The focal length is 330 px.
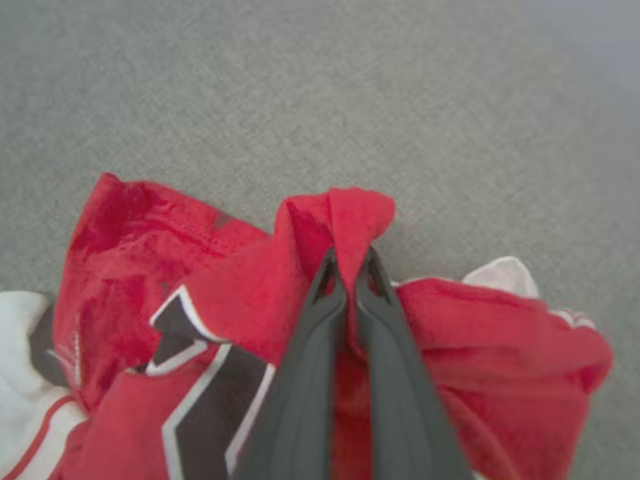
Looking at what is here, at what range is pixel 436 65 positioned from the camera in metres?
0.17

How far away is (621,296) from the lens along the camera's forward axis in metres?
0.14

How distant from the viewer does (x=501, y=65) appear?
0.572 feet

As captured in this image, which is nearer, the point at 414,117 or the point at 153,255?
the point at 153,255

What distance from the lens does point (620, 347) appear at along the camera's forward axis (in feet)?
0.45

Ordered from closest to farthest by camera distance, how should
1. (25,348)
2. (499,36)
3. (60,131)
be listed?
(25,348) → (60,131) → (499,36)

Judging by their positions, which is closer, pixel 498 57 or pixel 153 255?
pixel 153 255

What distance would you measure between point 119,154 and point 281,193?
0.257 feet

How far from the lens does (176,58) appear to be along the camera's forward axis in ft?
0.55

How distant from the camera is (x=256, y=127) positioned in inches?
6.24

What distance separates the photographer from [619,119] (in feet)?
0.56

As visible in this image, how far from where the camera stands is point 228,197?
15.1 centimetres

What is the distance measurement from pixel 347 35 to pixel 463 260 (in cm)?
13.4

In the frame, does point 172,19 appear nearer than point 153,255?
No

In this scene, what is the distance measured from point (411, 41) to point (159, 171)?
0.489 feet

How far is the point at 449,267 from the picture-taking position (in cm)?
14.3

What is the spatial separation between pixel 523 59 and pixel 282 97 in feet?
0.47

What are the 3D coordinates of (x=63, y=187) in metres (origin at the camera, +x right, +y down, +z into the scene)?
(-0.118, -0.024, 0.154)

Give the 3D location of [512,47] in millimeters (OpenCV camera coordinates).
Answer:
(113, -114, 179)

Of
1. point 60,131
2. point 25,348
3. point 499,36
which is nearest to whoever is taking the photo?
point 25,348

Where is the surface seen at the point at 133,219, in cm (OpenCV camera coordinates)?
(-7.9, -0.9, 14.3)

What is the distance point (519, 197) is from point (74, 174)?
0.696 feet

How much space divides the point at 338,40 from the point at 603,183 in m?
0.16
